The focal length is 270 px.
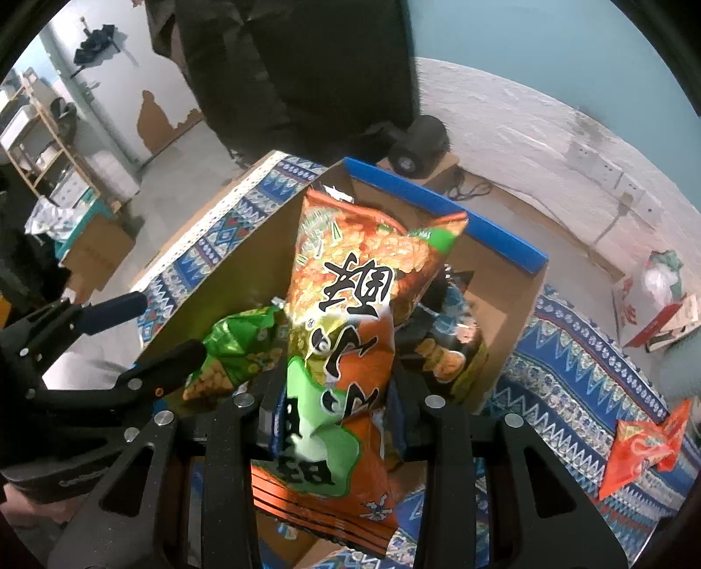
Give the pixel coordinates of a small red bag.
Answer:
(644,447)

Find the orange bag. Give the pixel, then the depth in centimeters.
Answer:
[351, 315], 8.5 centimeters

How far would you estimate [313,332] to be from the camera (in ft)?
0.278

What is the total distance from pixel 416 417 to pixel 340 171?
254 millimetres

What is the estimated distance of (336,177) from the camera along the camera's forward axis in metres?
0.271

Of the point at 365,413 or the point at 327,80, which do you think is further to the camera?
the point at 327,80

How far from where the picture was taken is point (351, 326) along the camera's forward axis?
3.30 inches

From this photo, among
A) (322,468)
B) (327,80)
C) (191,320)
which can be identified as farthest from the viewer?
(327,80)

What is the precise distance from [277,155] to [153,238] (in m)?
1.028

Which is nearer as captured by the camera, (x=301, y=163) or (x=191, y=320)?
(x=191, y=320)

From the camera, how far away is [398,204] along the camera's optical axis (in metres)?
0.259

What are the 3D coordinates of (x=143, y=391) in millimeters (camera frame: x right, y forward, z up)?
(-84, 87, -47)

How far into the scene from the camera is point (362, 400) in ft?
0.275

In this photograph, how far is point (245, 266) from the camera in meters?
0.247

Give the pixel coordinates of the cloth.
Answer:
(583, 363)

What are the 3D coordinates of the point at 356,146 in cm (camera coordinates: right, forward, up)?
(4.9, 69.3, 38.6)

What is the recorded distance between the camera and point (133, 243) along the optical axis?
1123 mm

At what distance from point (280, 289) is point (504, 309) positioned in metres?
0.247

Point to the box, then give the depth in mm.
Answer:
(443, 206), 213 mm

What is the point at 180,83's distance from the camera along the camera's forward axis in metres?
1.469

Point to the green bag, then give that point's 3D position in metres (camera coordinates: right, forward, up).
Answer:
(241, 346), at (-0.084, 0.218, -0.054)

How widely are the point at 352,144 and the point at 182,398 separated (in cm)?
70.6
